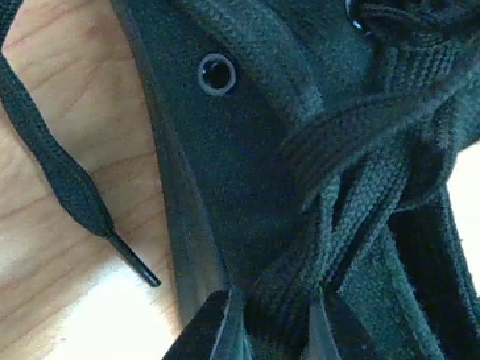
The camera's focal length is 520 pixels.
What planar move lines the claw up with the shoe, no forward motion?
Translate 8 mm right and 42 mm up.
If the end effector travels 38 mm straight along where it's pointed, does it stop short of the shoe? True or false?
False.
